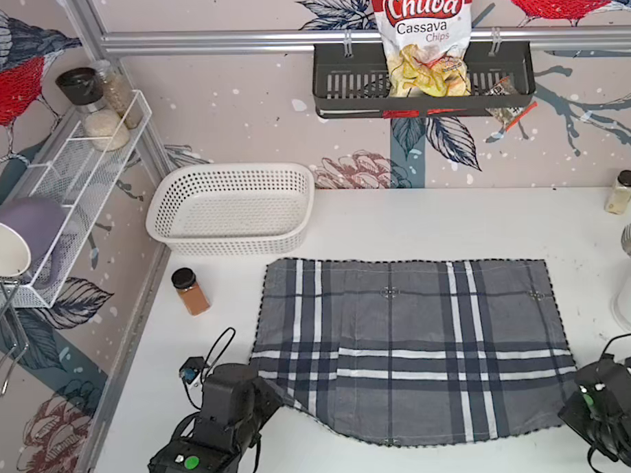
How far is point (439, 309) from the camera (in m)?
1.034
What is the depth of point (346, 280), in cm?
107.5
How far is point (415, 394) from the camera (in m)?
0.914
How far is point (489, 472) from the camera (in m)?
0.846
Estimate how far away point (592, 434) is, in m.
0.696
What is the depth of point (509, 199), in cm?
122.1
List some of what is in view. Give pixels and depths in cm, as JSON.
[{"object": "white plastic basket", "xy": [198, 209], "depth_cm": 122.1}]
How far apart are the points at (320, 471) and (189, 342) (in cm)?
36.7
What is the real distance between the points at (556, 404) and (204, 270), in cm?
76.9
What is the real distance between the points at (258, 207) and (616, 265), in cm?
82.8
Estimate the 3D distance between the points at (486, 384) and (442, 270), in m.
0.270
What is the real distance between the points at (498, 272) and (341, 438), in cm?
48.6
